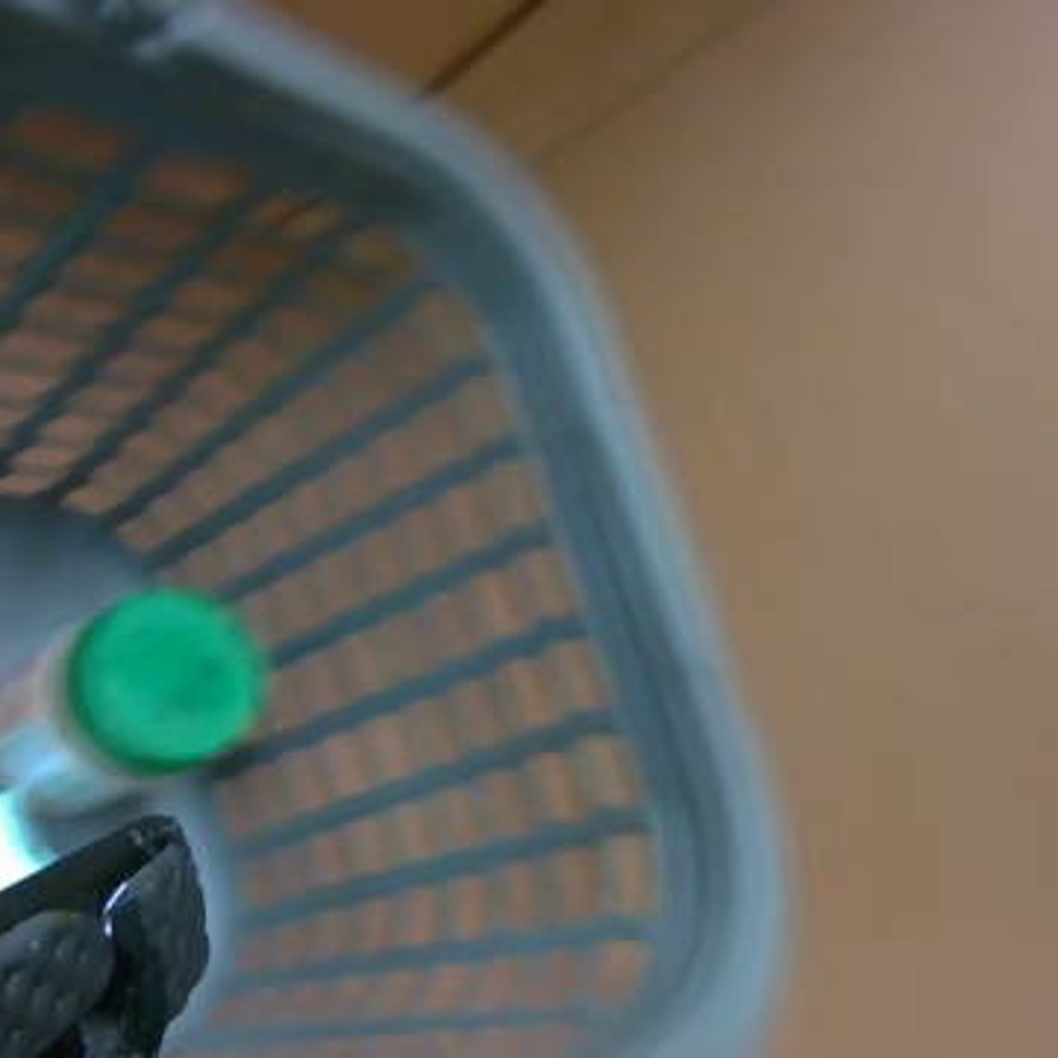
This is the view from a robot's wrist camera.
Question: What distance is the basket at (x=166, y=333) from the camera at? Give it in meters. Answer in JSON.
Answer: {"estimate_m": 0.332}

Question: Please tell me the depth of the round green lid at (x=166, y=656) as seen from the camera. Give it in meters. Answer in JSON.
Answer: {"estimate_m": 0.341}

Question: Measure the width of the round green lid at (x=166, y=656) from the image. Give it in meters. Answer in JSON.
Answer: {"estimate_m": 0.064}

